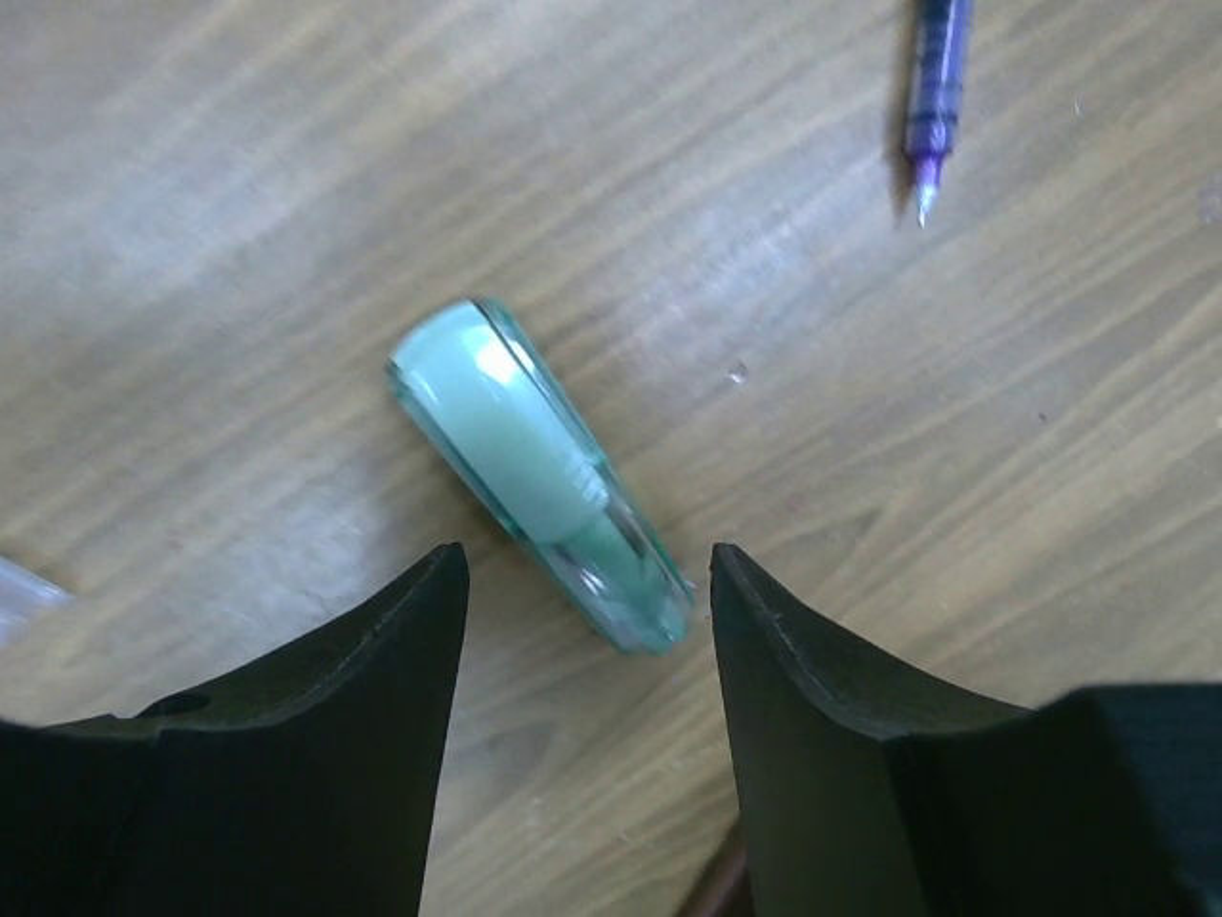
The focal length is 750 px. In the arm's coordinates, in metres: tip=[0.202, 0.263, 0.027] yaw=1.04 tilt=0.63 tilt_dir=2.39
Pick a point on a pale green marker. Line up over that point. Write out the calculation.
Pale green marker: pixel (468, 377)
Spot straight below the gripper: (583, 553)
Offset right in the image ≈ -0.021 m
Offset up in the image ≈ 0.038 m
Image right, in the arm's axes = (cos(yaw), sin(yaw)) = (cos(1.04), sin(1.04)) = (0.506, 0.862)
Image up, in the arm's axes = (-sin(yaw), cos(yaw)) = (-0.862, 0.506)
Move = offset right × image right + offset up × image up = -0.021 × (0.506, 0.862) + 0.038 × (-0.862, 0.506) = (-0.043, 0.001) m
Target = tip + move = (0.202, 0.263) + (-0.043, 0.001) = (0.159, 0.264) m
Distance to move = √((-0.043)² + 0.001²) = 0.043 m
Lined up already (within 0.02 m)? 0.043 ≥ 0.02, so no
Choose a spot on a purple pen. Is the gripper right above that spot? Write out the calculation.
Purple pen: pixel (936, 96)
Spot straight below the gripper: (583, 553)
Offset right in the image ≈ 0.071 m
Offset up in the image ≈ 0.088 m
Image right, in the arm's axes = (cos(yaw), sin(yaw)) = (cos(1.04), sin(1.04)) = (0.506, 0.862)
Image up, in the arm's axes = (-sin(yaw), cos(yaw)) = (-0.862, 0.506)
Move = offset right × image right + offset up × image up = 0.071 × (0.506, 0.862) + 0.088 × (-0.862, 0.506) = (-0.040, 0.106) m
Target = tip + move = (0.202, 0.263) + (-0.040, 0.106) = (0.162, 0.369) m
Distance to move = √((-0.040)² + 0.106²) = 0.113 m
Lined up (within 0.02 m)? 0.113 ≥ 0.02, so no
